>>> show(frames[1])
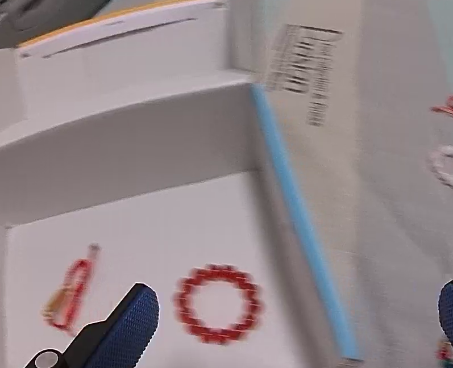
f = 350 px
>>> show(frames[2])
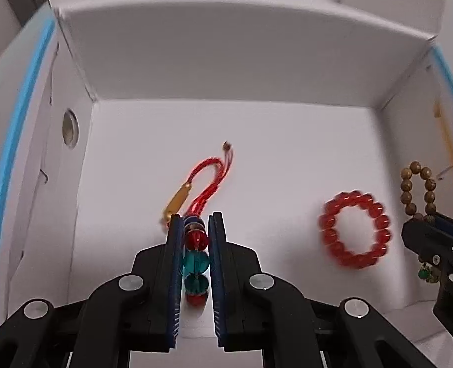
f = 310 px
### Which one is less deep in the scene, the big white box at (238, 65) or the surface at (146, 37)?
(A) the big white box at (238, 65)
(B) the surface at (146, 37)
B

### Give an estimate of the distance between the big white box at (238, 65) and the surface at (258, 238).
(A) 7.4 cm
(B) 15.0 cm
B

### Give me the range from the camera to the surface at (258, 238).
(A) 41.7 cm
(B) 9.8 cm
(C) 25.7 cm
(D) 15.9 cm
C

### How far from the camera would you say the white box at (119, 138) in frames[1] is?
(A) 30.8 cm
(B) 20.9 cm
A

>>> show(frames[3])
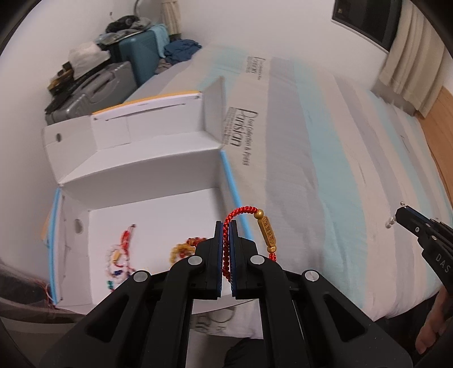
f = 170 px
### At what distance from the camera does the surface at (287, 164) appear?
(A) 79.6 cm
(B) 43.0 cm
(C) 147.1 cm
B

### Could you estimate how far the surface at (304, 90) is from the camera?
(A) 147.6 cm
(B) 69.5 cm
B

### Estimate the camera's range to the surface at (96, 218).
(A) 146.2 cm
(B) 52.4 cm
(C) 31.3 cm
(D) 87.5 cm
C

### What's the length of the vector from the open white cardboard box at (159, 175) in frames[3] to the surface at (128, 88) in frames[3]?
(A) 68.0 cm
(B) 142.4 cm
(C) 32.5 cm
A

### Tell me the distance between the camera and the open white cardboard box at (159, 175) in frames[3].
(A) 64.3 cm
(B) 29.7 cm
B

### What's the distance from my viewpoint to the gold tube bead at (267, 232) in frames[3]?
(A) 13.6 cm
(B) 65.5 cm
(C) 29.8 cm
A

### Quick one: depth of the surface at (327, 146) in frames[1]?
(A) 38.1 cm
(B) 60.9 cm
A

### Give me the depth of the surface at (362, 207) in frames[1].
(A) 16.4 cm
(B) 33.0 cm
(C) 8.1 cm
B

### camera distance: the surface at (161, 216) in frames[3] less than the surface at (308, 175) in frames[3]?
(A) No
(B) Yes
B

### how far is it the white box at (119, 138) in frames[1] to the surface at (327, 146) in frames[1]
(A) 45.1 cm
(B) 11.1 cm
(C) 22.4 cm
C

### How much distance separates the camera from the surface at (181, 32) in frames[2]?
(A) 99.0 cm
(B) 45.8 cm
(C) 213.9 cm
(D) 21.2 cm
D

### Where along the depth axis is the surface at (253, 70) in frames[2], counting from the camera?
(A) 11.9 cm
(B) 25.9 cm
B

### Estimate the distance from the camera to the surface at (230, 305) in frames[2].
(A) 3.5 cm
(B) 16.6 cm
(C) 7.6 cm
C

